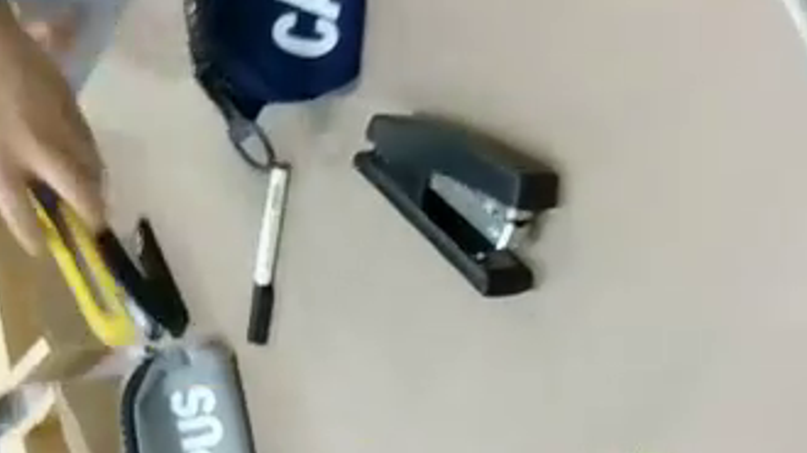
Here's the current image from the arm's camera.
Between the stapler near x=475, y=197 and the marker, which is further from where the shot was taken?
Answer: the marker
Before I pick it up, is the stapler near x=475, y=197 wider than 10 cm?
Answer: no
